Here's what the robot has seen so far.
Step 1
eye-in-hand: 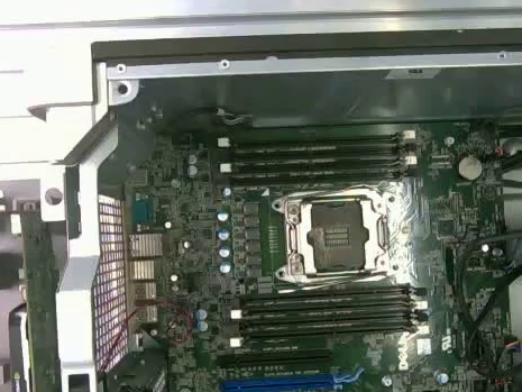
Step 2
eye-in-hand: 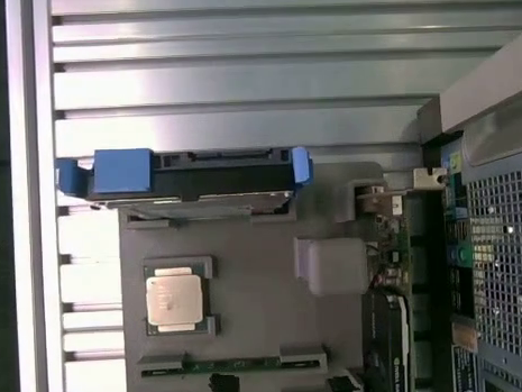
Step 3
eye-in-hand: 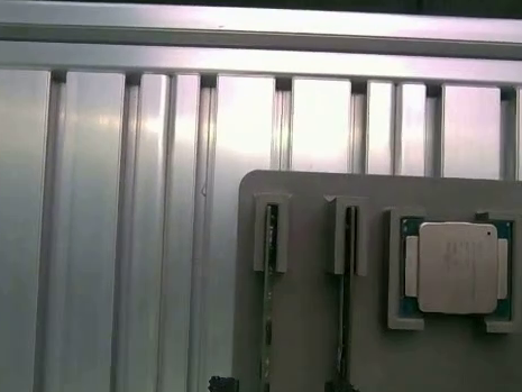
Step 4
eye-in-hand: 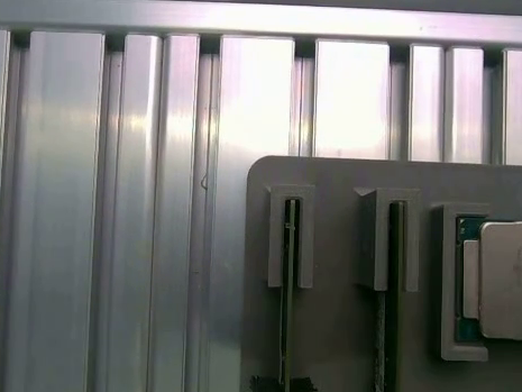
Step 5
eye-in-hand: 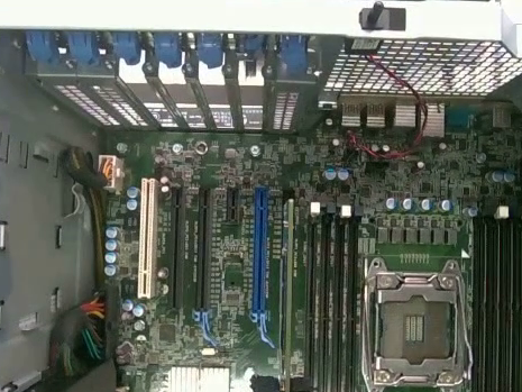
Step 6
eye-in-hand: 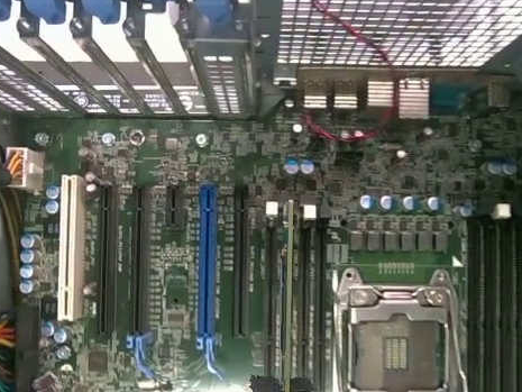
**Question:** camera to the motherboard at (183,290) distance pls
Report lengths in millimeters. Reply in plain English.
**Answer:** The camera is 267 mm from the motherboard at (183,290).

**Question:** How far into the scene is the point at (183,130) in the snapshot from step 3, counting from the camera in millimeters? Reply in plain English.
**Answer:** Roughly 234 mm from the viewpoint.

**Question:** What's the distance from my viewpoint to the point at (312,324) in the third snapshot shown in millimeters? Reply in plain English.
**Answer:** It's roughly 215 mm from the lens.

